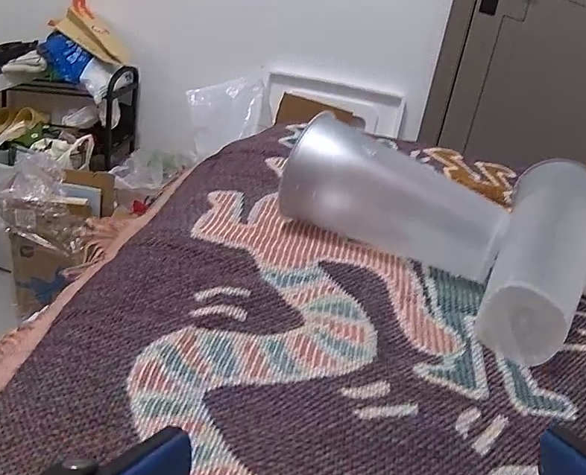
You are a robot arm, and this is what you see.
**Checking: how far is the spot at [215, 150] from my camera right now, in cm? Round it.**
~171 cm

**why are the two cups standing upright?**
they aren't upright, both cups are lying on their sides.

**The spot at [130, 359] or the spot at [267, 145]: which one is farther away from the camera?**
The spot at [267, 145]

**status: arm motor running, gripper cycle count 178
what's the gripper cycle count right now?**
the gripper cycle count is 178.

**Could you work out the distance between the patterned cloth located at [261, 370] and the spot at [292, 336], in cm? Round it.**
~3 cm

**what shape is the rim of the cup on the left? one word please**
round

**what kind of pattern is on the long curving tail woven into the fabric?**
it has bands of reddish, teal and cream stripes running across it.

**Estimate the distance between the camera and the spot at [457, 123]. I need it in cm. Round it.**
~177 cm

